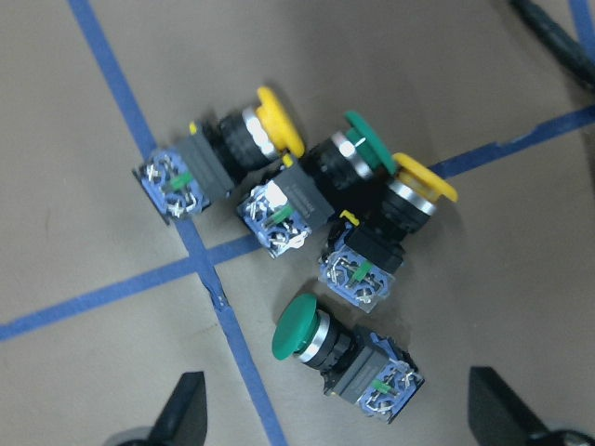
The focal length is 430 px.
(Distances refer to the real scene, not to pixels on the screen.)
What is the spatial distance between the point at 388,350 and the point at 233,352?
0.293 feet

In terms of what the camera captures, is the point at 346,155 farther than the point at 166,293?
No

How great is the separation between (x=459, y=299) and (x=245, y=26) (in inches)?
7.54

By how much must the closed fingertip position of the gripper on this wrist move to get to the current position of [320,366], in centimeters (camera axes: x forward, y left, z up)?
(6.6, 0.2, -1.7)

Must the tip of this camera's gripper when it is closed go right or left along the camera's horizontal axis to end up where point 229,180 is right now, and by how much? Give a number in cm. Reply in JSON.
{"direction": "left", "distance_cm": 4.6}

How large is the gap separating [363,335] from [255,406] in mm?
84

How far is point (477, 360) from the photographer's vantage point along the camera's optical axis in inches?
10.25

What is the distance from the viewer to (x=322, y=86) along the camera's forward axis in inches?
8.92

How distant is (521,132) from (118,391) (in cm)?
27.3

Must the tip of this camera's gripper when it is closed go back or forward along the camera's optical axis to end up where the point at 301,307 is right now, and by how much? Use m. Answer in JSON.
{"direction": "forward", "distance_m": 0.069}

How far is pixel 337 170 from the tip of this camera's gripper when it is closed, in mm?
95

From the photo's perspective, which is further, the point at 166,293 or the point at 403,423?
the point at 403,423

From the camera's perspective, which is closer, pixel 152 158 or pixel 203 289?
pixel 152 158

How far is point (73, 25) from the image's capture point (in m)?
0.22

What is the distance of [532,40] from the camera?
0.22 m

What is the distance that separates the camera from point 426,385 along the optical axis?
263 mm

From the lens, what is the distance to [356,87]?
8.94 inches

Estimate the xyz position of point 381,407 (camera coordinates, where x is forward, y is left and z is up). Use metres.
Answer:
(0.234, -0.044, -0.099)

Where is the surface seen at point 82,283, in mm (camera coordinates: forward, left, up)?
(242, 122, -33)

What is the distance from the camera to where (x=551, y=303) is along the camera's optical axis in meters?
0.25

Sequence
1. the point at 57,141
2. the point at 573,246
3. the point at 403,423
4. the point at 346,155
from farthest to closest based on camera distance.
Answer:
the point at 403,423 → the point at 573,246 → the point at 57,141 → the point at 346,155

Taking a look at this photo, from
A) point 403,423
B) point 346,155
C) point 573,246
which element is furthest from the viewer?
point 403,423

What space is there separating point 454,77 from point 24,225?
24.4 centimetres

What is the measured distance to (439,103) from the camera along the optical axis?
230 mm

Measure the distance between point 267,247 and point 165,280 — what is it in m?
0.07

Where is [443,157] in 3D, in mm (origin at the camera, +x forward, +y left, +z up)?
(235, -78, 37)

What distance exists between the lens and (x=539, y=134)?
0.766ft
